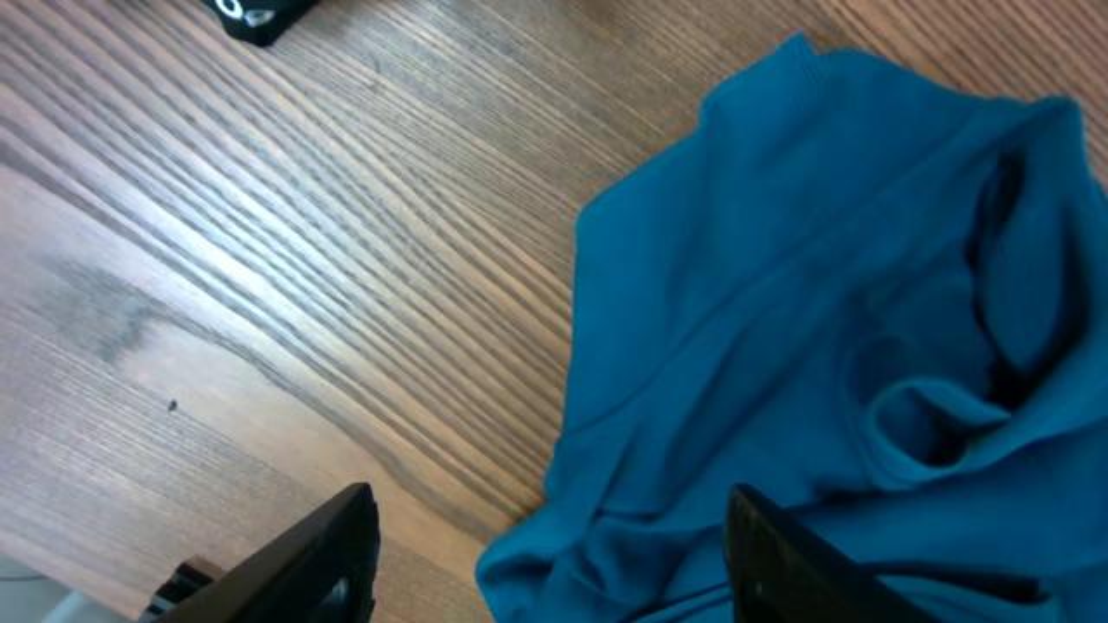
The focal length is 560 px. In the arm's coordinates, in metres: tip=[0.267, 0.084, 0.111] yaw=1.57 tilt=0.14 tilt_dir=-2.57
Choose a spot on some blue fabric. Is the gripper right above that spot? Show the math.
Blue fabric: pixel (840, 279)
Where the gripper would land: (578, 296)
Offset right in the picture ≈ 0.093 m
Offset up in the picture ≈ 0.010 m
Picture right, in the arm's axes = (cos(yaw), sin(yaw)) = (cos(1.57), sin(1.57)) = (0.001, 1.000)
Picture up, in the arm's axes = (-sin(yaw), cos(yaw)) = (-1.000, 0.001)
Move = offset right × picture right + offset up × picture up = 0.093 × (0.001, 1.000) + 0.010 × (-1.000, 0.001) = (-0.010, 0.093) m
Target = tip + move = (0.267, 0.084) + (-0.010, 0.093) = (0.257, 0.177) m
Length of the move = √((-0.010)² + 0.093²) = 0.094 m
Lined up (within 0.02 m)? 0.094 ≥ 0.02, so no
